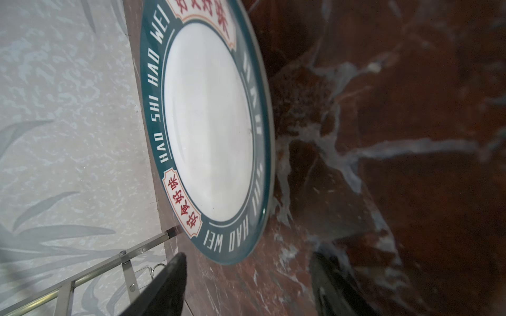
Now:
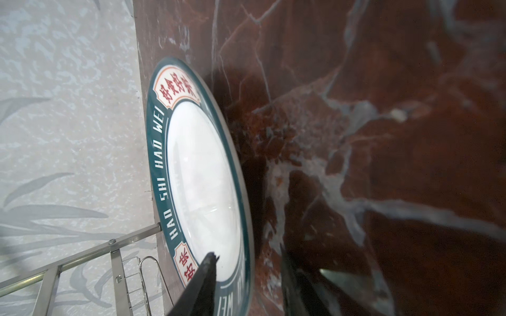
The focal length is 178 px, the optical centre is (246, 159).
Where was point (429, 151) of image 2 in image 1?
[403, 92]
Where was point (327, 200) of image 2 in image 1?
[325, 160]
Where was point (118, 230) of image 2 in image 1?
[126, 245]
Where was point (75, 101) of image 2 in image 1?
[77, 121]
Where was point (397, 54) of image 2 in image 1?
[366, 17]
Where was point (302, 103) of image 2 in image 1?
[293, 77]
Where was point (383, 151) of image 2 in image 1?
[366, 101]
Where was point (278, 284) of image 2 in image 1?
[290, 256]
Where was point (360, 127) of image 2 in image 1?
[345, 86]
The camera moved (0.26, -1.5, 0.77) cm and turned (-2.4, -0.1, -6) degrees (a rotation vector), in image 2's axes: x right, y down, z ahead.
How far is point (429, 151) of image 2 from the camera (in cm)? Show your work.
Same point in image 1: (403, 92)
Lens distortion: small
Without the rotation = (403, 92) rotated by (2.4, 0.1, 6) degrees = (413, 100)
Parallax in y = 100 - 151 = -51 px
Pixels from centre = 100 - 159 = -59 px
Depth = (focal length * move down - pixels from centre * move ahead) / parallax = (178 * (-1.5) - (-59) * 0.77) / (-51) = (-267 - (-45.43)) / (-51) = -221.57 / (-51) = 4.3 cm
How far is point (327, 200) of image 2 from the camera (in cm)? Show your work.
Same point in image 1: (325, 160)
Lens distortion: small
Without the rotation = (325, 160) rotated by (2.4, 0.1, 6) degrees = (325, 161)
Parallax in y = 161 - 200 = -39 px
Pixels from centre = 161 - 159 = 2 px
Depth = (focal length * move down - pixels from centre * move ahead) / parallax = (178 * (-1.5) - 2 * 0.77) / (-39) = (-267 - 1.54) / (-39) = -268.54 / (-39) = 6.9 cm
